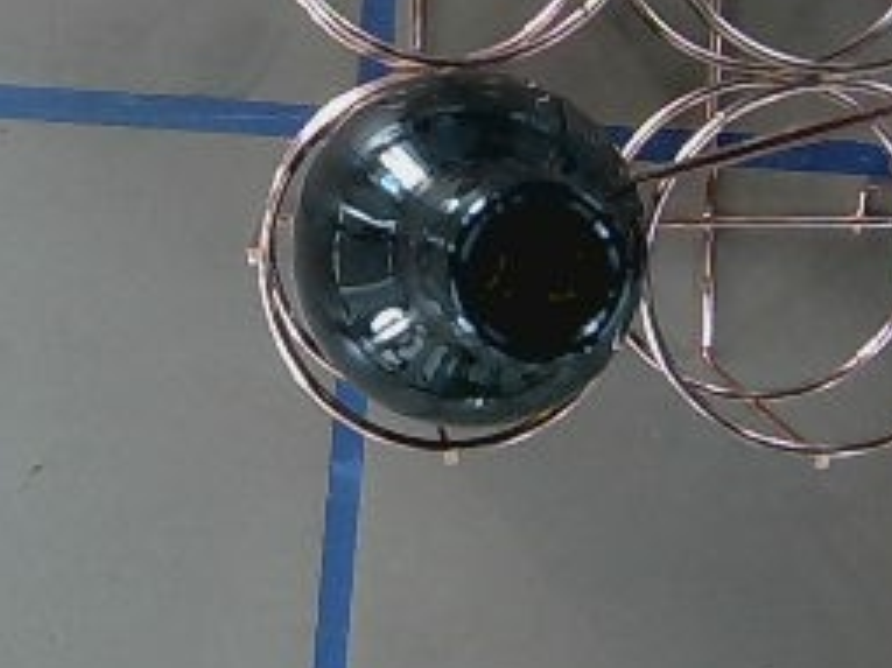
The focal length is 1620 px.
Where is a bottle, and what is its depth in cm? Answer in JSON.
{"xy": [470, 215], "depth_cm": 22.5}
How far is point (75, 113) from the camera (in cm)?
47.4
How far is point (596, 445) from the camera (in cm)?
48.6
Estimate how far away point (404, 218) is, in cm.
29.3
